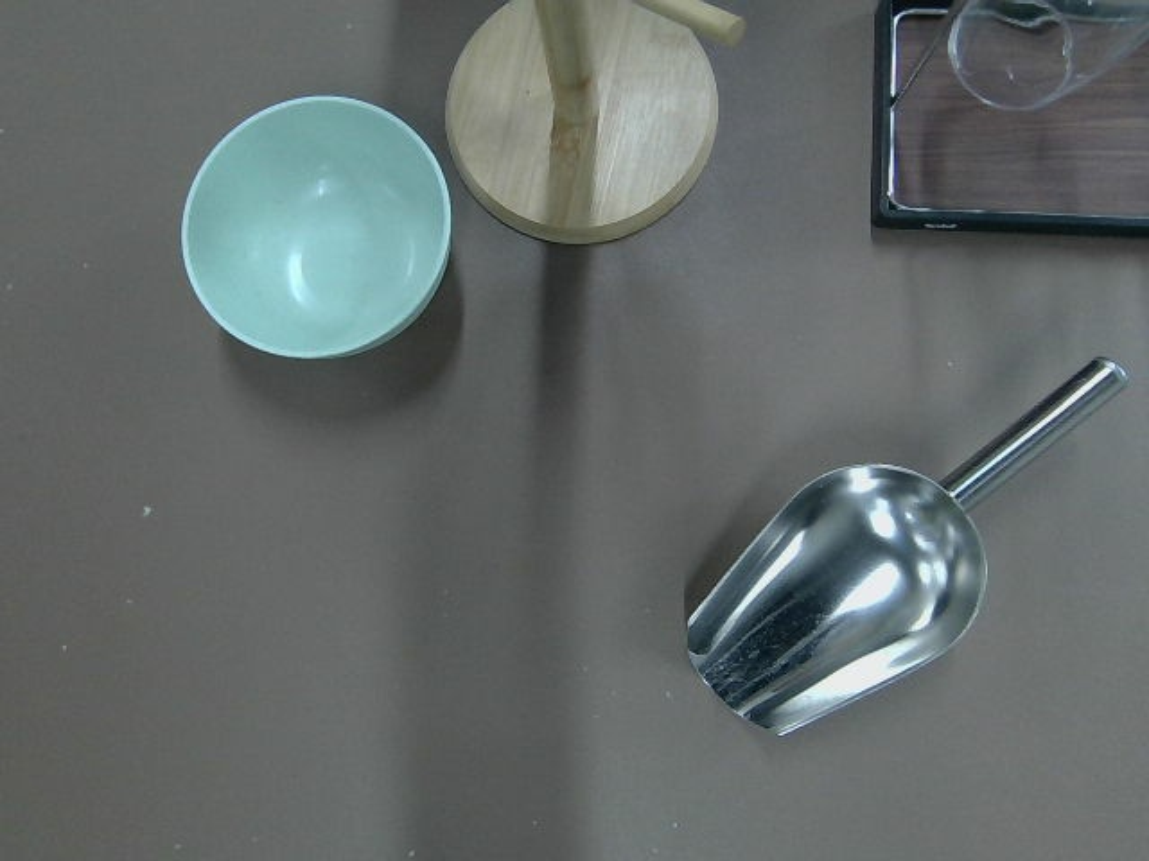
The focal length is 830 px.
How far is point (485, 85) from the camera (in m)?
0.46
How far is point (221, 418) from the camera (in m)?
0.46
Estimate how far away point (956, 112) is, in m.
0.45
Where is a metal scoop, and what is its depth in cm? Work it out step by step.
Pixel: (846, 601)
Endpoints: (882, 465), (965, 632)
Span in pixels = √((965 − 882)² + (632 − 465)²) = 186 px
Physical span ≈ 8.4 cm
Depth = focal length × physical span / span in pixels = 830 × 8.4 / 186 = 37.5 cm
